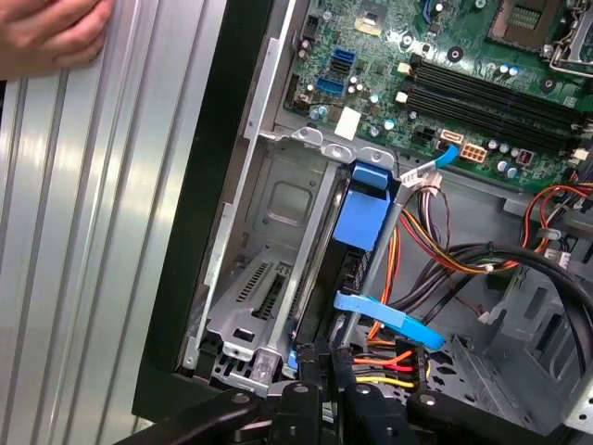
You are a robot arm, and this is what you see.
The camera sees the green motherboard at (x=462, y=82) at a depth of 11.4 inches.
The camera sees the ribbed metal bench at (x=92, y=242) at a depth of 15.1 inches.
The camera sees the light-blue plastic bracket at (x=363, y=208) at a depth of 7.2 inches.
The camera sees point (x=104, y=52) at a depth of 13.5 inches.
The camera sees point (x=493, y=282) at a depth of 13.3 inches.
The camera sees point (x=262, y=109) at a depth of 6.6 inches.
